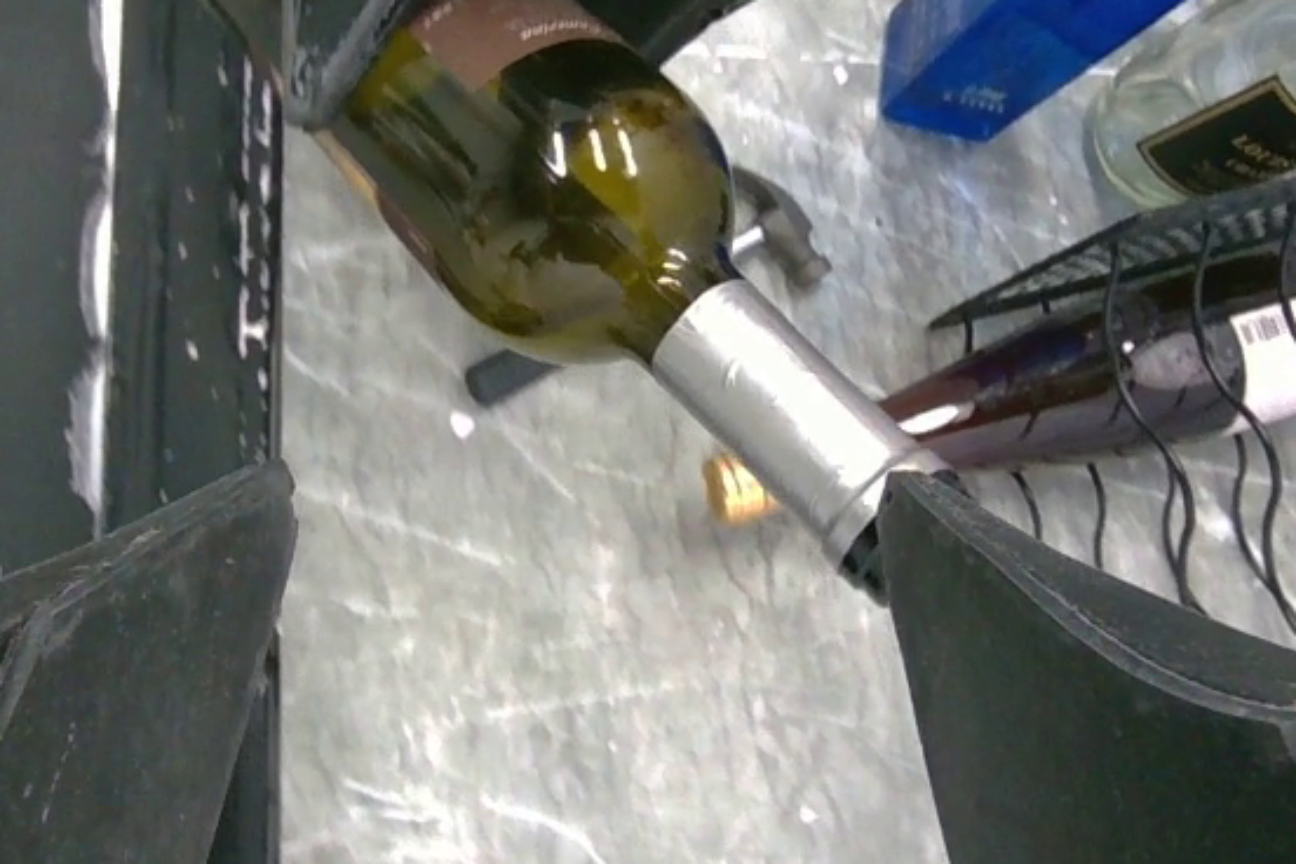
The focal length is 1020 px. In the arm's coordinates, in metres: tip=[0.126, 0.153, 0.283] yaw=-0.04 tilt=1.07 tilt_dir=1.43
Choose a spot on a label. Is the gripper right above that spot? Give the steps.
Label: at (501, 15)
Going straight down, the gripper lands at: (489, 540)
Offset right in the picture ≈ -0.011 m
Offset up in the picture ≈ 0.113 m
Picture right, in the arm's axes = (cos(yaw), sin(yaw)) = (cos(-0.04), sin(-0.04)) = (0.999, -0.040)
Picture up, in the arm's axes = (-sin(yaw), cos(yaw)) = (0.040, 0.999)
Move = offset right × picture right + offset up × picture up = -0.011 × (0.999, -0.040) + 0.113 × (0.040, 0.999) = (-0.006, 0.113) m
Target = tip + move = (0.126, 0.153) + (-0.006, 0.113) = (0.120, 0.266) m
Distance to move = √((-0.006)² + 0.113²) = 0.113 m
Lined up (within 0.02 m)? 0.113 ≥ 0.02, so no
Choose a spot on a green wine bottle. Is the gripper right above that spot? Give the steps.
Green wine bottle: at (529, 151)
Going straight down, the gripper lands at: (489, 540)
Offset right in the picture ≈ -0.004 m
Offset up in the picture ≈ 0.076 m
Picture right, in the arm's axes = (cos(yaw), sin(yaw)) = (cos(-0.04), sin(-0.04)) = (0.999, -0.040)
Picture up, in the arm's axes = (-sin(yaw), cos(yaw)) = (0.040, 0.999)
Move = offset right × picture right + offset up × picture up = -0.004 × (0.999, -0.040) + 0.076 × (0.040, 0.999) = (-0.001, 0.076) m
Target = tip + move = (0.126, 0.153) + (-0.001, 0.076) = (0.125, 0.229) m
Distance to move = √((-0.001)² + 0.076²) = 0.076 m
Lined up (within 0.02 m)? 0.076 ≥ 0.02, so no
